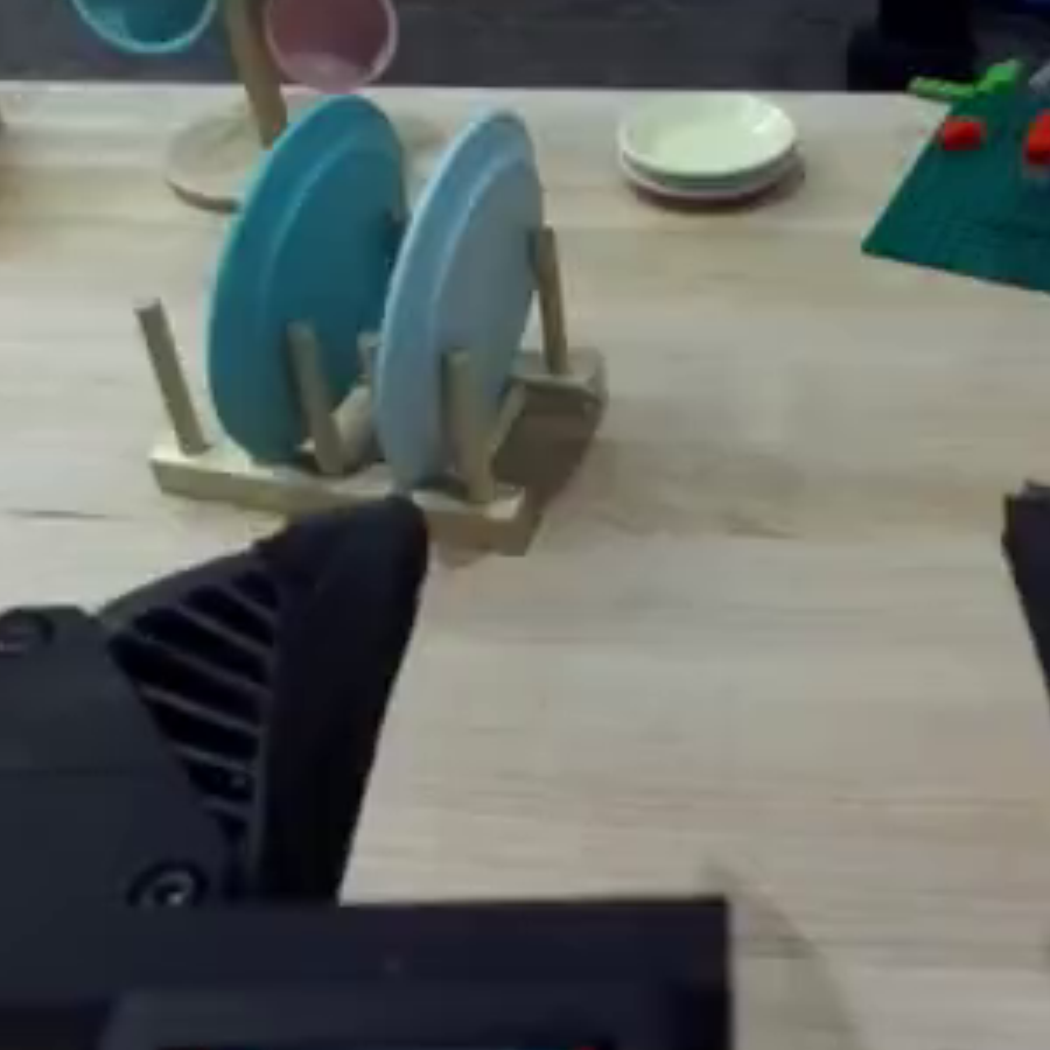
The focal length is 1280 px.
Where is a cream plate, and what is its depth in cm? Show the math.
Location: (698, 141)
Endpoints: (621, 140), (792, 140)
Apparent size = 792 - 621 = 171 px
Actual size ~ 7.6 cm
Distance = focal length * actual size / apparent size = 1280 * 7.6 / 171 = 56.9 cm
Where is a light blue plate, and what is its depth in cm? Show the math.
Location: (309, 257)
Endpoints: (243, 446), (368, 104)
Apparent size = sqrt((368 - 243)**2 + (446 - 104)**2) = 364 px
Actual size ~ 10.8 cm
Distance = focal length * actual size / apparent size = 1280 * 10.8 / 364 = 38.0 cm
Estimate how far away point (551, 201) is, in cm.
56.1
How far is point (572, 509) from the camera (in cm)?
41.1
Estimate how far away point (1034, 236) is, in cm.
52.4
